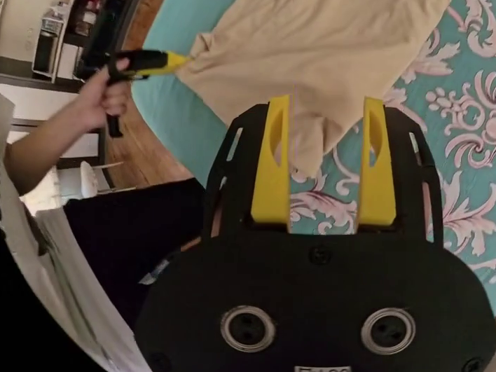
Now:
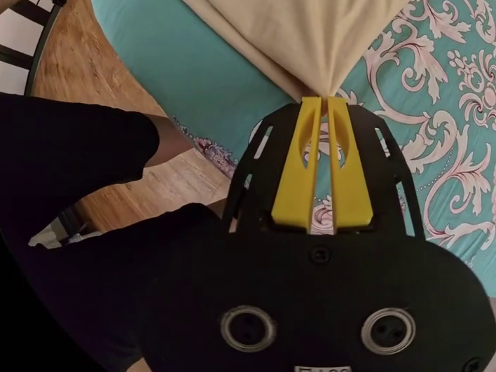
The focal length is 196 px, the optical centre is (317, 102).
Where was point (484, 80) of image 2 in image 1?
[484, 110]
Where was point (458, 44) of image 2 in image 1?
[441, 78]
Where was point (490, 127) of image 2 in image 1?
[495, 165]
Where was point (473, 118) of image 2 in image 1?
[469, 162]
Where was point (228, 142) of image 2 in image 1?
hidden
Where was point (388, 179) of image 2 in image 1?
on the gripper
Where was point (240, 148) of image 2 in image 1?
hidden
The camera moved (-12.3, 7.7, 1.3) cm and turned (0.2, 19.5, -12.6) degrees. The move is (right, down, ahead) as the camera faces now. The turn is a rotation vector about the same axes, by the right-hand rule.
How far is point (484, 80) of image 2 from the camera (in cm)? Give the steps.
In image 1: (484, 110)
Lens distortion: too large to triangulate
Depth ≈ 22.2 cm
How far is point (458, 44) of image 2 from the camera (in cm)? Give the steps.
In image 1: (441, 78)
Lens distortion: too large to triangulate
Depth ≈ 22.3 cm
